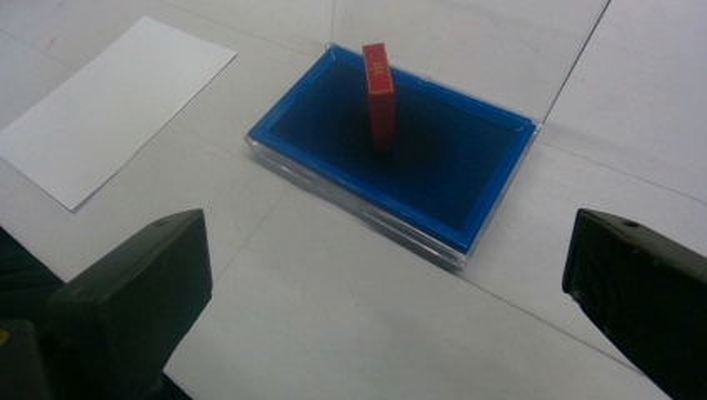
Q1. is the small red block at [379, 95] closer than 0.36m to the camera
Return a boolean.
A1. true

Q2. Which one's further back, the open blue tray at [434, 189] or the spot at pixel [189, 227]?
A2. open blue tray at [434, 189]

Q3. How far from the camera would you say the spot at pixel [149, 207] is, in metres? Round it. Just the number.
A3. 0.21

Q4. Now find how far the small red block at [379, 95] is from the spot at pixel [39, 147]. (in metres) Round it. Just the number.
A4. 0.24

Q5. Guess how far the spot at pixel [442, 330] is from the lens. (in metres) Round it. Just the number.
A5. 0.16

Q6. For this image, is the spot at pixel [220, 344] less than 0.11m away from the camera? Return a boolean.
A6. false

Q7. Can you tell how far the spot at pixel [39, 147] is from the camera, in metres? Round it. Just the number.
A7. 0.24

